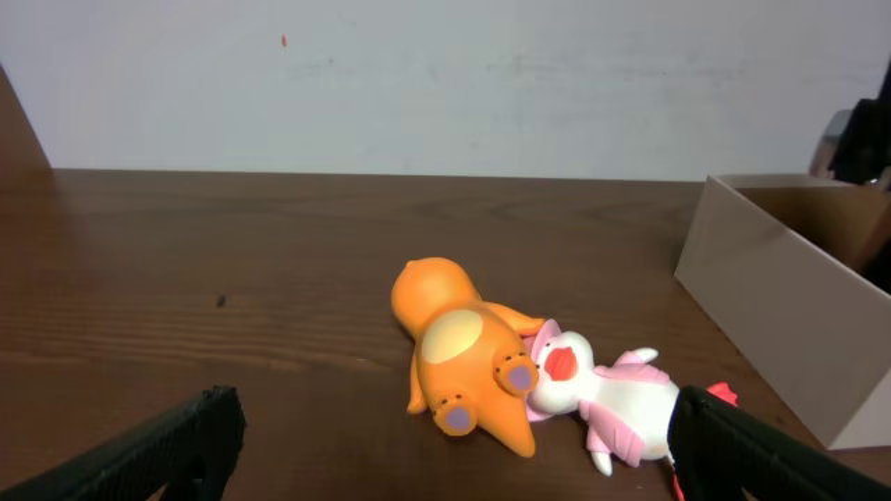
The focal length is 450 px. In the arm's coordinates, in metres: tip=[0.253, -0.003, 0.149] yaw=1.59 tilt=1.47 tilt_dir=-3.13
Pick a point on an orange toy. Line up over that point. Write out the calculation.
Orange toy: at (475, 373)
Spot straight below the gripper: below the image
Offset right in the image: about 0.018 m
Offset up in the image: about 0.111 m
Image right, in the arm's axes = (cos(yaw), sin(yaw)) = (cos(1.59), sin(1.59)) = (-0.019, 1.000)
Image up, in the arm's axes = (-sin(yaw), cos(yaw)) = (-1.000, -0.019)
Move = offset right * image right + offset up * image up = 0.018 * (-0.019, 1.000) + 0.111 * (-1.000, -0.019) = (-0.111, 0.016) m
New position = tip + move = (0.253, -0.003) + (-0.111, 0.016) = (0.142, 0.013) m
Length of the move = sqrt((-0.111)^2 + 0.016^2) = 0.112 m
Lined up to begin with (within 0.02 m)? 0.112 >= 0.02, so no
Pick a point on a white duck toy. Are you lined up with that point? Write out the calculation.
White duck toy: at (623, 395)
Spot straight below the gripper: below the image
Offset right in the image: about 0.103 m
Offset up in the image: about 0.112 m
Image right, in the arm's axes = (cos(yaw), sin(yaw)) = (cos(1.59), sin(1.59)) = (-0.019, 1.000)
Image up, in the arm's axes = (-sin(yaw), cos(yaw)) = (-1.000, -0.019)
Move = offset right * image right + offset up * image up = 0.103 * (-0.019, 1.000) + 0.112 * (-1.000, -0.019) = (-0.114, 0.101) m
New position = tip + move = (0.253, -0.003) + (-0.114, 0.101) = (0.139, 0.098) m
Length of the move = sqrt((-0.114)^2 + 0.101^2) = 0.152 m
Lined up (within 0.02 m)? 0.152 >= 0.02, so no
